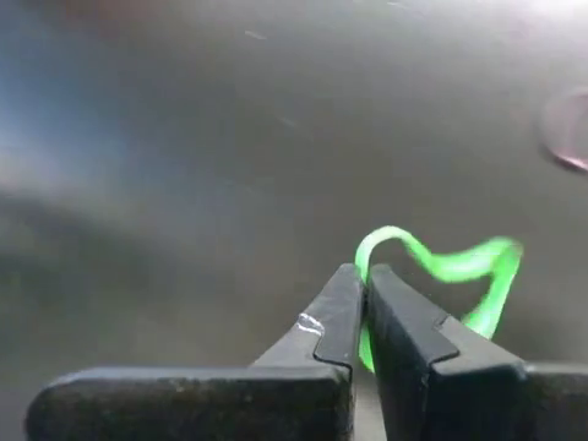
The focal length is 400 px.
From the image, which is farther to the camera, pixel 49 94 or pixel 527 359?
pixel 49 94

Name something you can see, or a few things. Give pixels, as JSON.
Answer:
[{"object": "bright green rubber band", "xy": [446, 262]}]

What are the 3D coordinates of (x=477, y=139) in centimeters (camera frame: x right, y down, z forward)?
(7.4, -3.3, 15.4)

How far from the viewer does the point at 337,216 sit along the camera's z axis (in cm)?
16.5

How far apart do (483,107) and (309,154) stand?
0.075m

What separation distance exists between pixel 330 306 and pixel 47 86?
0.225 meters

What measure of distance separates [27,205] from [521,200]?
0.232 meters

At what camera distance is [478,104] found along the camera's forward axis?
0.157 meters

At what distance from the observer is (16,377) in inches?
7.67

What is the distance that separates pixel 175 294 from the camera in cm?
17.9

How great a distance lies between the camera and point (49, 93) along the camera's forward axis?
226mm

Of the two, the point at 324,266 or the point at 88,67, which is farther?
the point at 88,67

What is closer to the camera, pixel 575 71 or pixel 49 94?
pixel 575 71

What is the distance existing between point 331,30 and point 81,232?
0.153 metres

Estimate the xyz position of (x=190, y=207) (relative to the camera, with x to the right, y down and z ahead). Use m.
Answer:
(-0.046, -0.006, 0.186)

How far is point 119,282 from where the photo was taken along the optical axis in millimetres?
189

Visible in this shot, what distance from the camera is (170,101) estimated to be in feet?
0.663

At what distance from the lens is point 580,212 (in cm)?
13.8
